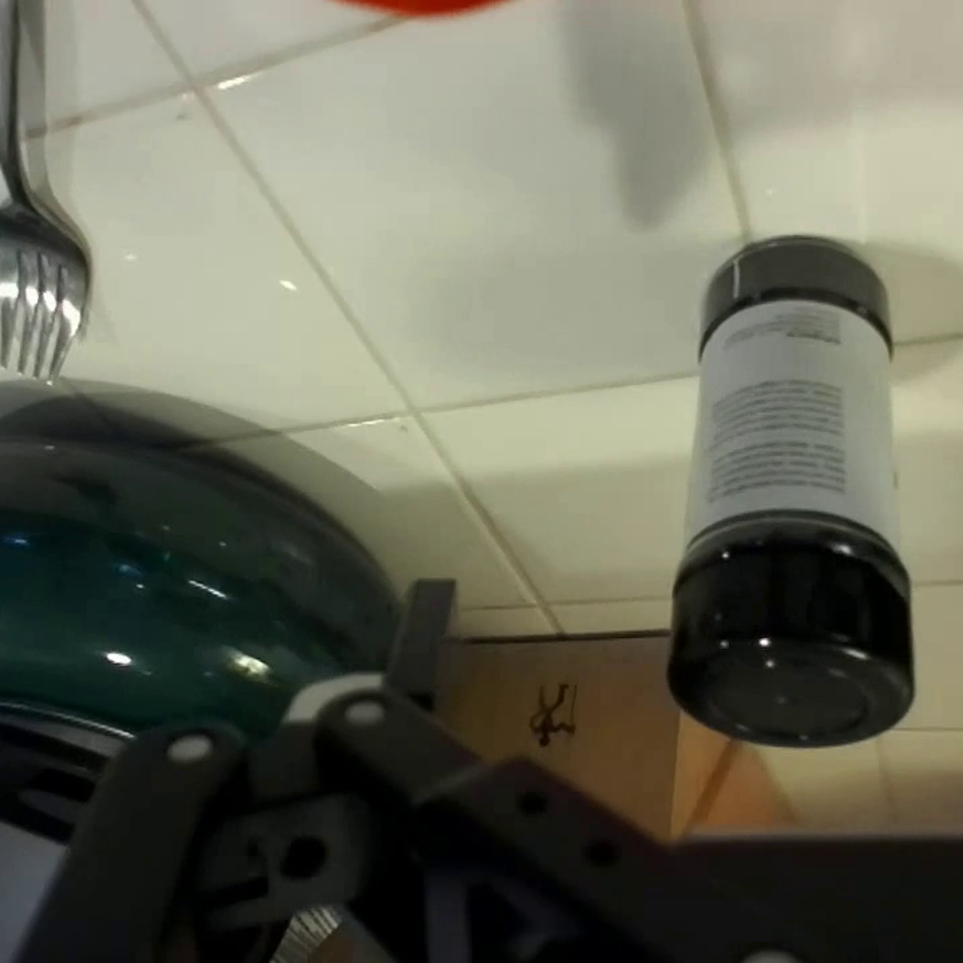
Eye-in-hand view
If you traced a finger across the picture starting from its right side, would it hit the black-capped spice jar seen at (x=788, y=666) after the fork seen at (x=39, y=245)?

no

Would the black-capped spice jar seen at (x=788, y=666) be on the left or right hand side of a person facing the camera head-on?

left

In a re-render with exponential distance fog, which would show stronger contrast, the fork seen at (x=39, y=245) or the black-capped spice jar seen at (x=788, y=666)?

the black-capped spice jar

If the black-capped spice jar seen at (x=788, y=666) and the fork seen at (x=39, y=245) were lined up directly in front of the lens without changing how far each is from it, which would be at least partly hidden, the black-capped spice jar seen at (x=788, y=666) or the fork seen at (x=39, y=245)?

the fork

